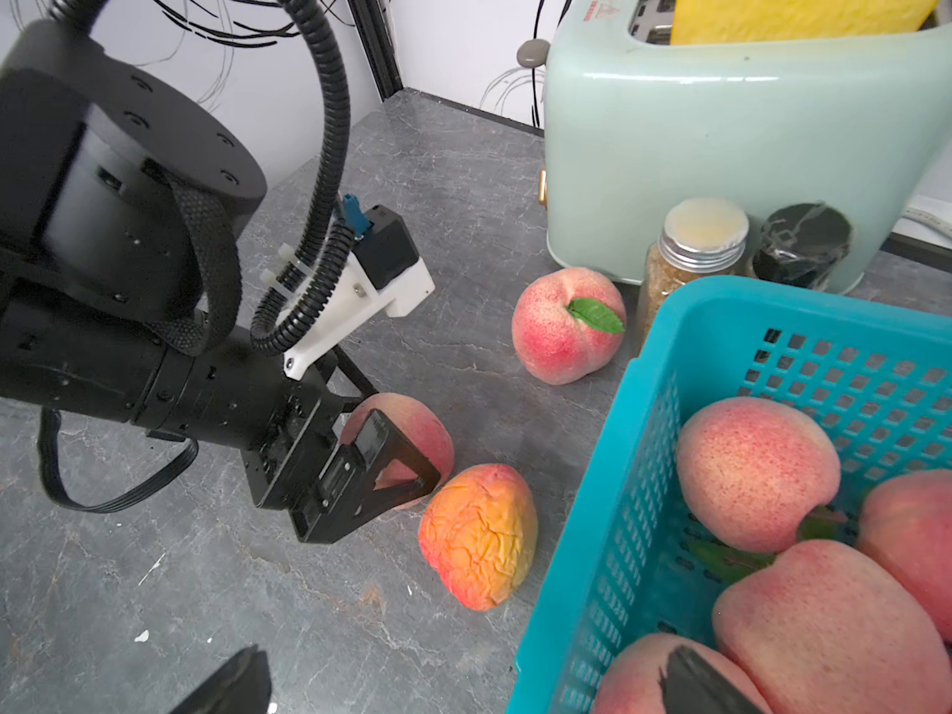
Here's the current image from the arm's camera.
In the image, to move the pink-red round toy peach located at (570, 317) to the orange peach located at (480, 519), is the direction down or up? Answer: Down
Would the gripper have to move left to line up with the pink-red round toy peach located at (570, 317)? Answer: No
